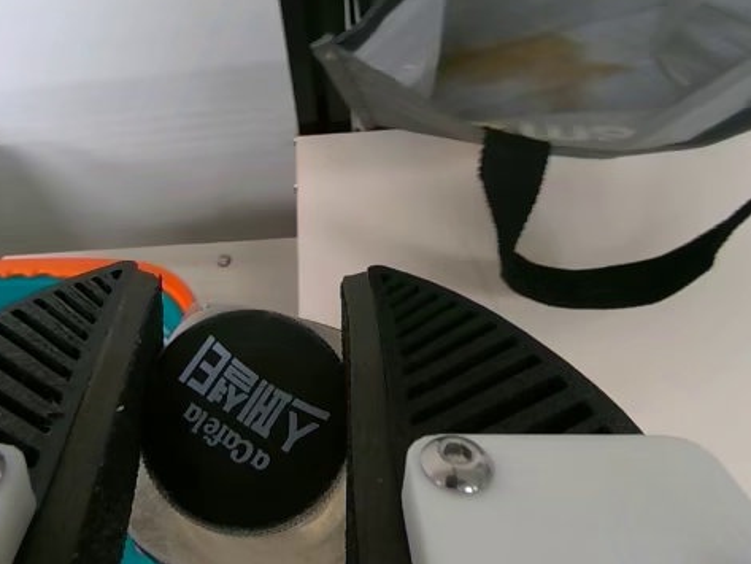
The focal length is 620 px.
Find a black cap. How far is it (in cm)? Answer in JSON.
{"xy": [246, 401], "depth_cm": 10.7}
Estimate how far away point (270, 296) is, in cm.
56.2
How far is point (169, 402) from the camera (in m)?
0.109
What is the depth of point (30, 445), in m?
0.078
